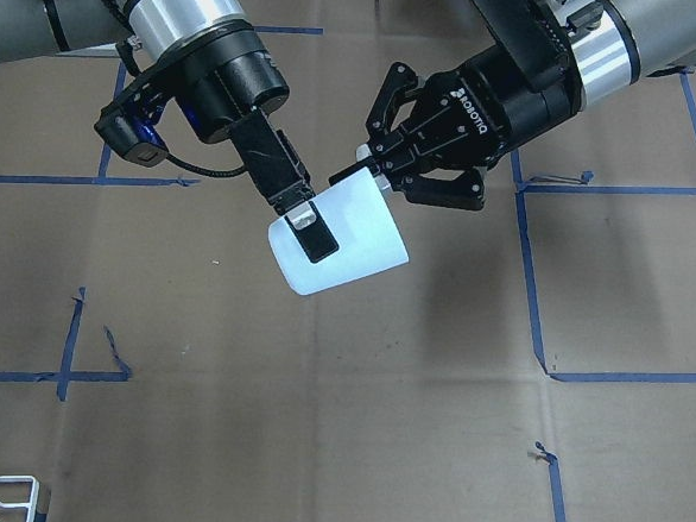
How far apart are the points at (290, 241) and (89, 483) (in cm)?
38.2
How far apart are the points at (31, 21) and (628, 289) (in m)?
0.656
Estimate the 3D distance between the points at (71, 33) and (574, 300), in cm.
57.0
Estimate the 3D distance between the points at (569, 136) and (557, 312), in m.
0.247
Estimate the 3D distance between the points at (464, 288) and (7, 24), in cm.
51.6
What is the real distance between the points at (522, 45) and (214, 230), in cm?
50.7
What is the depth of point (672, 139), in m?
1.036
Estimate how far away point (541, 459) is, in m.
0.821
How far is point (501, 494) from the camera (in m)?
0.803
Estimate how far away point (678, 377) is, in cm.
87.1
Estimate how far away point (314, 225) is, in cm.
55.0
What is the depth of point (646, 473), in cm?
82.2
